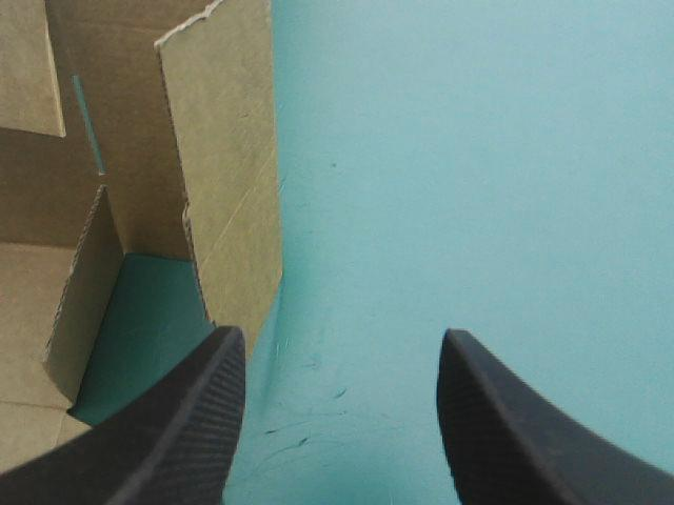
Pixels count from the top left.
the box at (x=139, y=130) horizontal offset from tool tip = 0.100 m to the left.
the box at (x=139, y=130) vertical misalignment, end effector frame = 0.027 m up.
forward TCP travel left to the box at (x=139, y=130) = 0.157 m.
